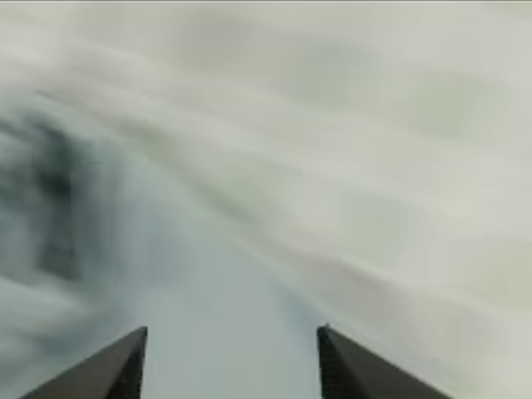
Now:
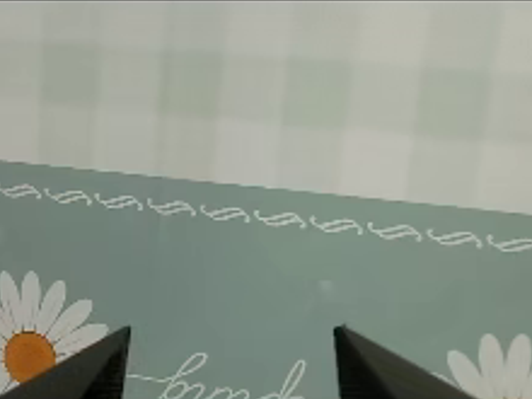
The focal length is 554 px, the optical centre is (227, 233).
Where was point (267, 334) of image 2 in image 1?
out of view
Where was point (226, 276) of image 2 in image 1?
out of view
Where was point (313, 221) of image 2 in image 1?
out of view
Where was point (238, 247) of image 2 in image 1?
out of view
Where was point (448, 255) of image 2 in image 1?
out of view
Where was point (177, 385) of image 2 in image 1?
out of view
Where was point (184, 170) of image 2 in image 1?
out of view
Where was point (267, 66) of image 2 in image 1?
out of view
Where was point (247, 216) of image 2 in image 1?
out of view
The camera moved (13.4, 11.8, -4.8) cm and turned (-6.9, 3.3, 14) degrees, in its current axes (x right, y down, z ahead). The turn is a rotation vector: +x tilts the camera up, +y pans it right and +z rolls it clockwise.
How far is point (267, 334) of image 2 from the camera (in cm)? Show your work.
Match in image 1: out of view, so can't triangulate
Estimated depth ≈ 35.7 cm
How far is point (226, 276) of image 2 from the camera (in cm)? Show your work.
Match in image 1: out of view, so can't triangulate
Estimated depth ≈ 35.9 cm
